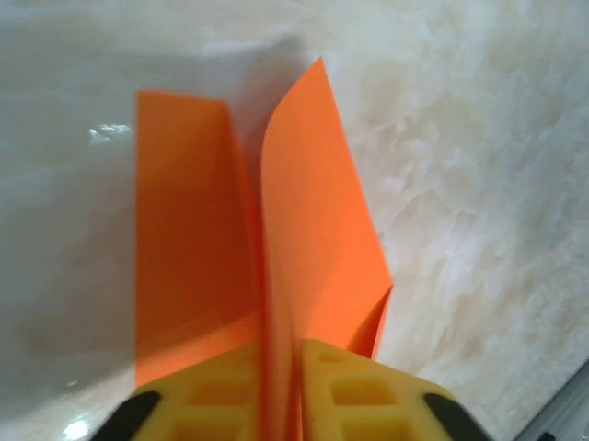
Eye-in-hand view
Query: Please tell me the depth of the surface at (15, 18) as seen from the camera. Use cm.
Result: It's roughly 6.4cm from the lens.
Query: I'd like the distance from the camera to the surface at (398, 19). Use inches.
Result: It's about 4.6in away.
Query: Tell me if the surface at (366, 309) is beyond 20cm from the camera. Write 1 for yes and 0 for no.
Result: 0
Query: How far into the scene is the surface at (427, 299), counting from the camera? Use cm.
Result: Approximately 17.3cm.
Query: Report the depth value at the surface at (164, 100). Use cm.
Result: About 8.2cm.
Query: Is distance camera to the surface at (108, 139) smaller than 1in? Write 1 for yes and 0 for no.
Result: 0
